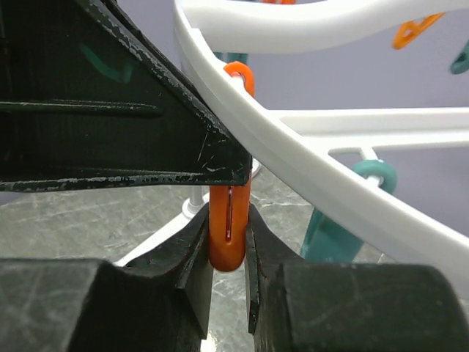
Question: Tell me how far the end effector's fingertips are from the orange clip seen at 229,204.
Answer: 0.036 meters in a straight line.

